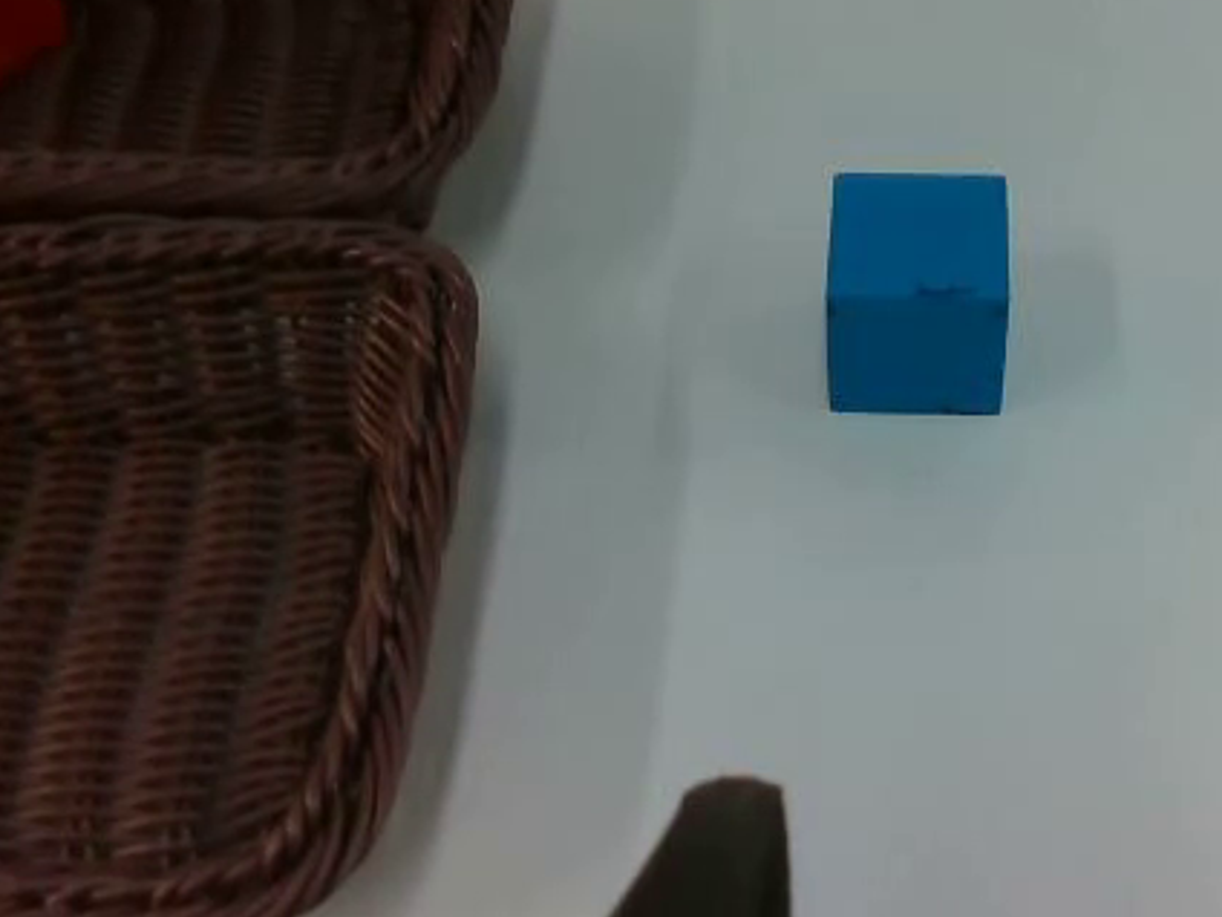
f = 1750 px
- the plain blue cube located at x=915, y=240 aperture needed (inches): 1.9
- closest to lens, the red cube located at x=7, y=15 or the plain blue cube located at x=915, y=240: plain blue cube
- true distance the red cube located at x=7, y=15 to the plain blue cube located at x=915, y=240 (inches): 12.0
